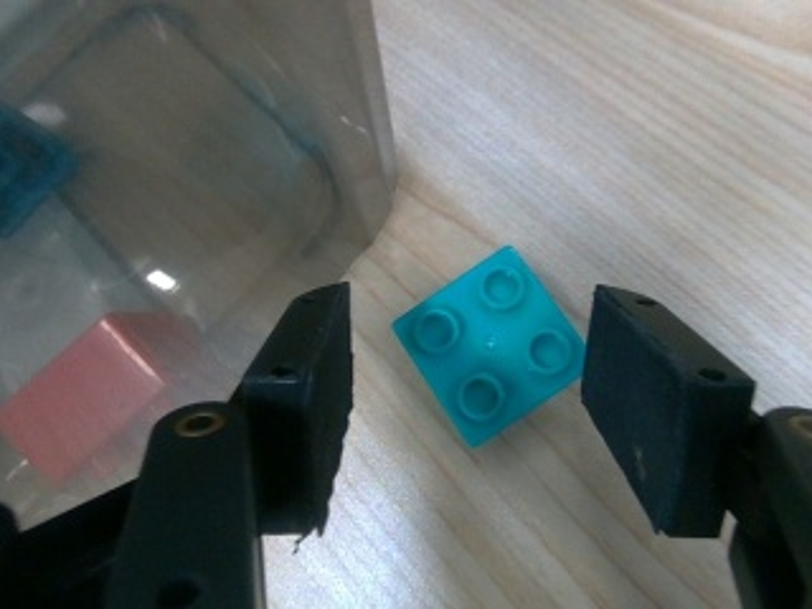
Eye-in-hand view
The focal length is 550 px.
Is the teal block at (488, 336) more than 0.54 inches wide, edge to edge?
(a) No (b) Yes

b

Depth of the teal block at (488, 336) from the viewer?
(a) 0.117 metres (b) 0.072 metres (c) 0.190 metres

a

